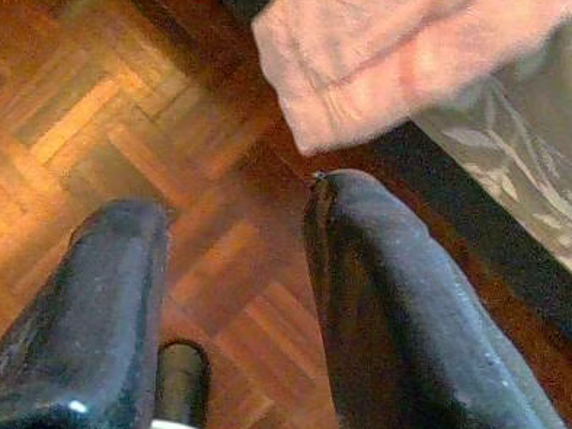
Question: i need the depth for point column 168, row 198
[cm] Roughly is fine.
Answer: It's roughly 67 cm from the lens.

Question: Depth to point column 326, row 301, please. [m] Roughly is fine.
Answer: Maybe 0.09 m.

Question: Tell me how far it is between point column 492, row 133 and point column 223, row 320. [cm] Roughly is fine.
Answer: I get 36 cm.

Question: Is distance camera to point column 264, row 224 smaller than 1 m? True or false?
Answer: true

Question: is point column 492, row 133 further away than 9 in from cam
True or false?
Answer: true

